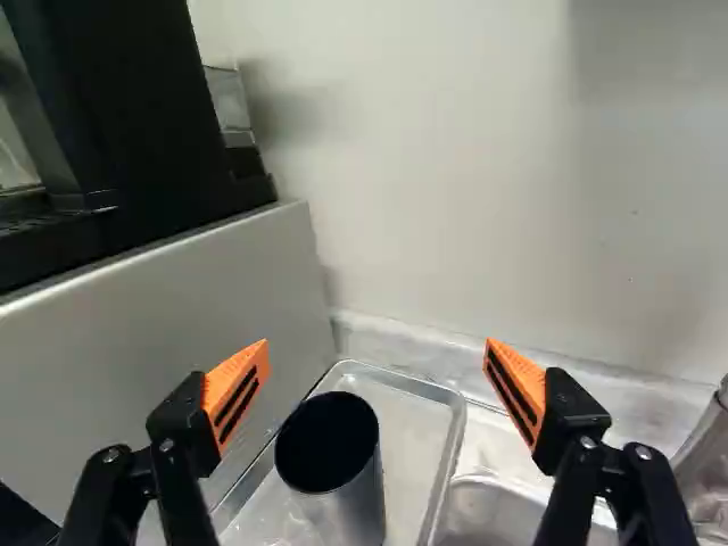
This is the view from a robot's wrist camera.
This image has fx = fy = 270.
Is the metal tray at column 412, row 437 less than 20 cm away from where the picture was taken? no
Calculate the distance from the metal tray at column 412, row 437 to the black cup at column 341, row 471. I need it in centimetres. Estimated: 13.2 cm.
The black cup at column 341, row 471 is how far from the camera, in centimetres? The camera is 30.5 cm from the black cup at column 341, row 471.
